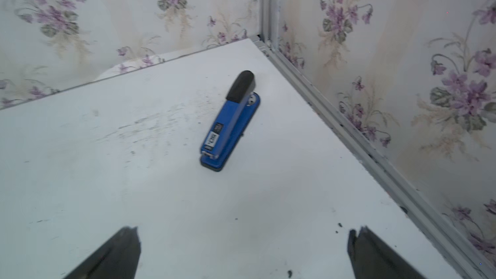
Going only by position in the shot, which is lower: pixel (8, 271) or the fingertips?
Pixel (8, 271)
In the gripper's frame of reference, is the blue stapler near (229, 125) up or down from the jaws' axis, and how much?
73 mm down
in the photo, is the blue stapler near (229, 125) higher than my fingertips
Yes
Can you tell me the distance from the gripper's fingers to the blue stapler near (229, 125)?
Approx. 233 mm
